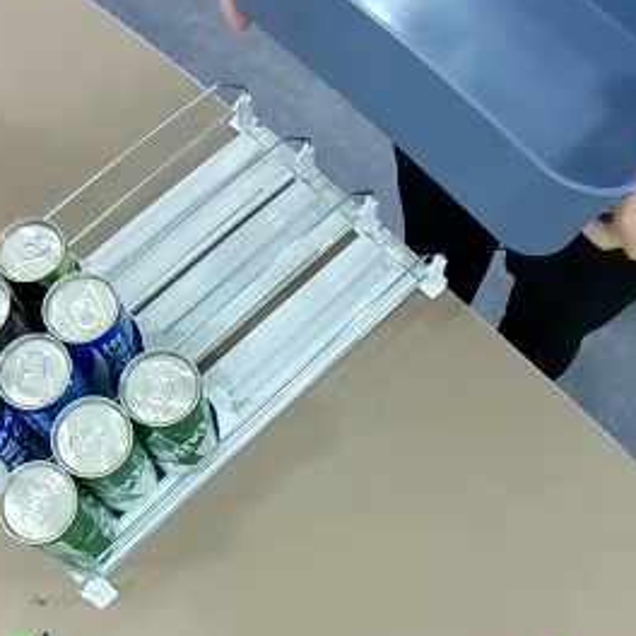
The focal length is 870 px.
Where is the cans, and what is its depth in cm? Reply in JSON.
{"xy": [46, 410], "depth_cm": 54.1}
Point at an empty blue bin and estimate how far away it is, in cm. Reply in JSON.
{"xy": [492, 1], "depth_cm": 50.7}
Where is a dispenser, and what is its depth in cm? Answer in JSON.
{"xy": [254, 242], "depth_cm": 71.4}
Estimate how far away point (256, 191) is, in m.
0.729
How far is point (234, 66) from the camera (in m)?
1.820
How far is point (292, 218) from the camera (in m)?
0.720
